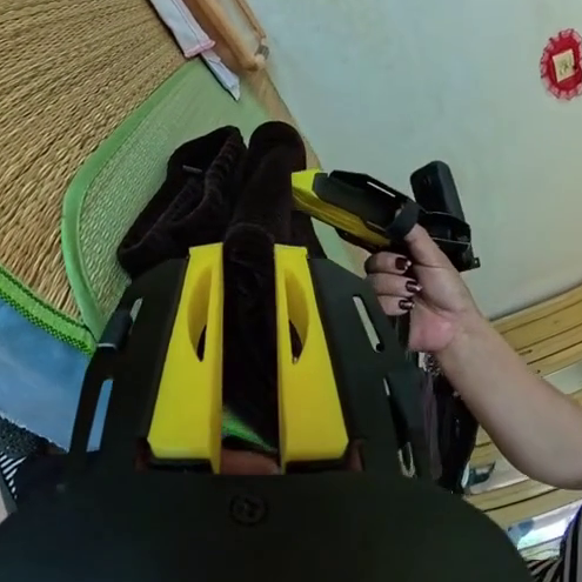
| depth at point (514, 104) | 949 millimeters |
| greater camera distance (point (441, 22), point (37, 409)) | Point (441, 22) |
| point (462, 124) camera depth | 1043 millimeters |
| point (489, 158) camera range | 1150 millimeters |
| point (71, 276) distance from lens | 181 millimeters |
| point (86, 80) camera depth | 233 millimeters |
